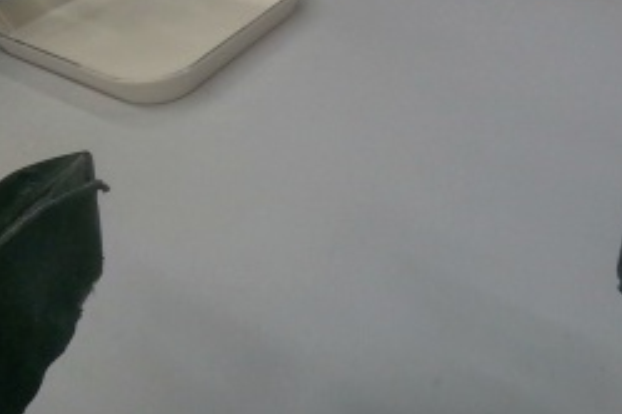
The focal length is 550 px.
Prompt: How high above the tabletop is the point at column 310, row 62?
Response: Its height is 0.0 inches.

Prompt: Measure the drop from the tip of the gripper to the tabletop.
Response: I'd estimate 3.1 inches.

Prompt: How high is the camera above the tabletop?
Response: It's 6.2 inches up.

